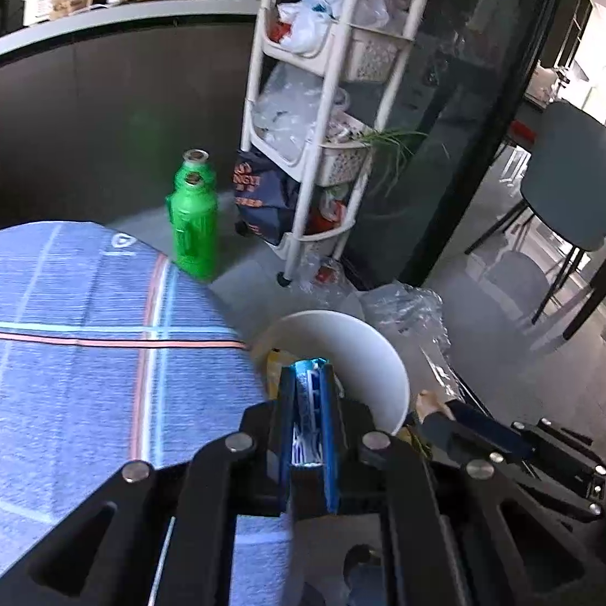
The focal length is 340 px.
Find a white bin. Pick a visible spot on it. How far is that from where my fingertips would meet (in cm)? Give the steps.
Where the fingertips would meet: at (307, 379), depth ≈ 13.1 cm
White bin: at (369, 368), depth ≈ 45.8 cm
Ahead = object depth - fingertip depth = 45.8 - 13.1 = 32.7 cm
Right of the fingertips ≈ 8.6 cm
Down from the fingertips ≈ 7.2 cm
Distance = sqrt(ahead^2 + right^2 + down^2) = sqrt(32.7^2 + 8.6^2 + 7.2^2) = 34.6 cm
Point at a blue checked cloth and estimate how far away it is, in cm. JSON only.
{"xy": [54, 353], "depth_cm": 22.9}
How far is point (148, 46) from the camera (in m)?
0.685
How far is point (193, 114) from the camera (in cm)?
94.5
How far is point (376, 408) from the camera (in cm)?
45.3
